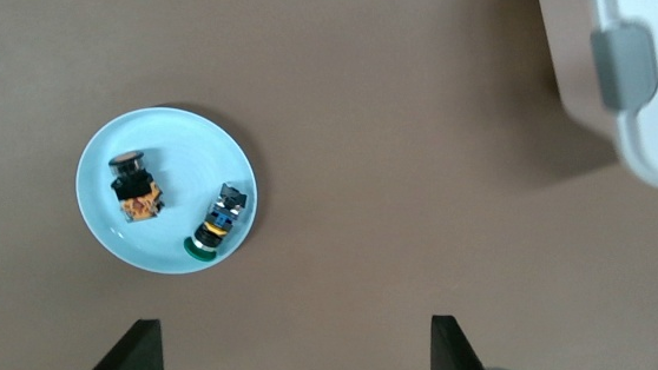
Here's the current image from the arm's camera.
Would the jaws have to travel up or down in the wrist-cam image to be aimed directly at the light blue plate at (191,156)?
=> Up.
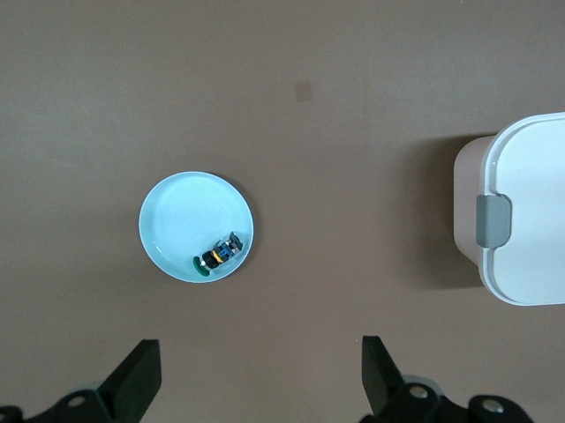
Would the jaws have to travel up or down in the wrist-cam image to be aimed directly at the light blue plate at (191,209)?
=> Up.
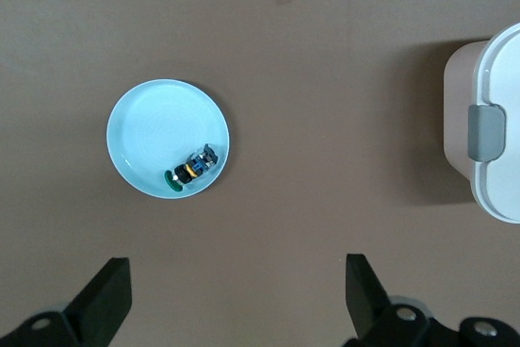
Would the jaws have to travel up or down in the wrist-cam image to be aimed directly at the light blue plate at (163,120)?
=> Up.
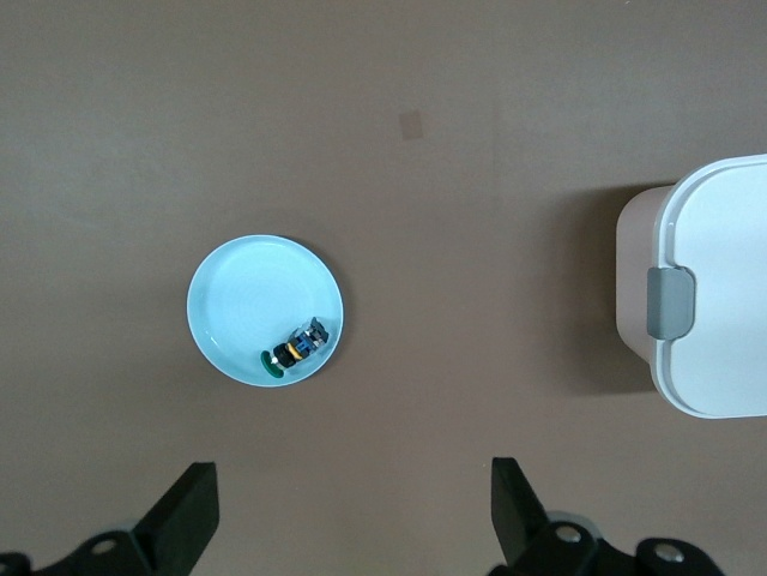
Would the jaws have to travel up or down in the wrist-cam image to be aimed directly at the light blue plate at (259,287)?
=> Up.
